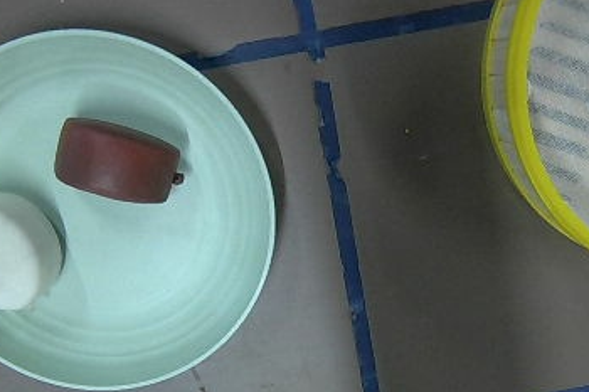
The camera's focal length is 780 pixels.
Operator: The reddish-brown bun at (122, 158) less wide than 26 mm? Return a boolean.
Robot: false
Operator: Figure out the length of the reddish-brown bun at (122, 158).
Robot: Estimated 67 mm.
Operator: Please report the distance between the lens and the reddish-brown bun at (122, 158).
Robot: The reddish-brown bun at (122, 158) sits about 401 mm away.
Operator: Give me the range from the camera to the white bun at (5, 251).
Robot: Somewhere near 414 mm.
